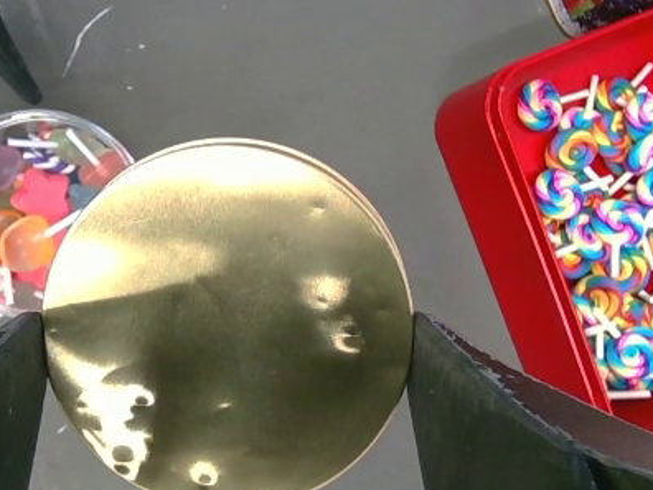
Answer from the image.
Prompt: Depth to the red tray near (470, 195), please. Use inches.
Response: 13.2 inches.

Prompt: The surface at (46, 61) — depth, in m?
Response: 0.293 meters.

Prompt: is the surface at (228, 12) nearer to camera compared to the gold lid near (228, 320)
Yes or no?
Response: No.

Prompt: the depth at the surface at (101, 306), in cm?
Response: 13.6 centimeters.

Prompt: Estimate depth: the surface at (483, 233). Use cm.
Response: 33.8 centimeters.

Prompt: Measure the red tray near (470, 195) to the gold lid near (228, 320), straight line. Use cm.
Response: 22.0 centimeters.

